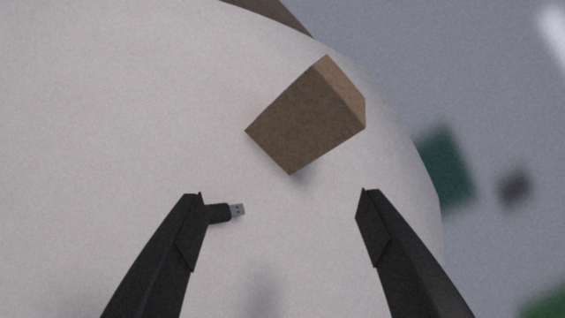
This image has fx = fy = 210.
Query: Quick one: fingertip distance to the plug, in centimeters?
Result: 6.0 centimeters
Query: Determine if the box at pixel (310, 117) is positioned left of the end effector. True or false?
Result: false
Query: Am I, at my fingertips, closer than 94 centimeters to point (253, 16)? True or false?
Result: true
